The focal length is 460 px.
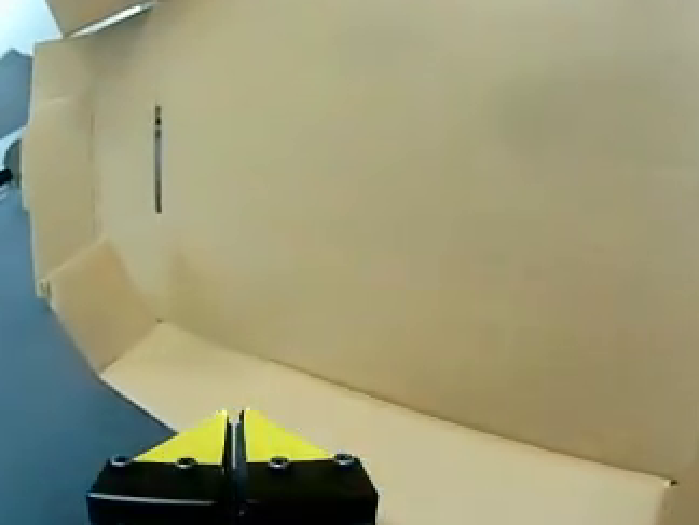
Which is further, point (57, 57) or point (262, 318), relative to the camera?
point (57, 57)

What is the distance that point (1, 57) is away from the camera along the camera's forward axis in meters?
2.184

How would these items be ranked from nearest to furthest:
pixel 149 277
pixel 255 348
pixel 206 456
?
pixel 206 456, pixel 255 348, pixel 149 277

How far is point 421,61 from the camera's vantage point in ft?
0.332

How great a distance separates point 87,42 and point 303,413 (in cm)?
18.9

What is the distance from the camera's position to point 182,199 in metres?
0.157

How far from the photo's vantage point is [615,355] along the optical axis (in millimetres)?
88

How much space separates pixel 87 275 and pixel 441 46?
15.5 cm

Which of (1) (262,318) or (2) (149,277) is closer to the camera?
(1) (262,318)

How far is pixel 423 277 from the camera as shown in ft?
0.370

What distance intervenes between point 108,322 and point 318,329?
89 millimetres

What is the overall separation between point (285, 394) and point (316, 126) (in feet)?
0.257

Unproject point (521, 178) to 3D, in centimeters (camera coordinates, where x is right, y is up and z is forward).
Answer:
(3.8, 1.8, 9.4)

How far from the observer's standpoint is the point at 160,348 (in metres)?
0.162

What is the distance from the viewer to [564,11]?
7.8 cm

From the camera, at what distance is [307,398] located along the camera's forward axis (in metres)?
0.130

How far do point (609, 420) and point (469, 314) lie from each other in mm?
45

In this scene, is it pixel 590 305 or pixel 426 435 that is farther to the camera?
pixel 426 435

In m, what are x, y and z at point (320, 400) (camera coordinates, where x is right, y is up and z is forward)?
(-0.007, -0.040, 0.128)

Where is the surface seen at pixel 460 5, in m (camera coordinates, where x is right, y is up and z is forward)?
(0.029, 0.058, 0.092)

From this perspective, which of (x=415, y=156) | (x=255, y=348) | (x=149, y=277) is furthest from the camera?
(x=149, y=277)

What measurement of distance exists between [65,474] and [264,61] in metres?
0.143

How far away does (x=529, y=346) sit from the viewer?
100 millimetres
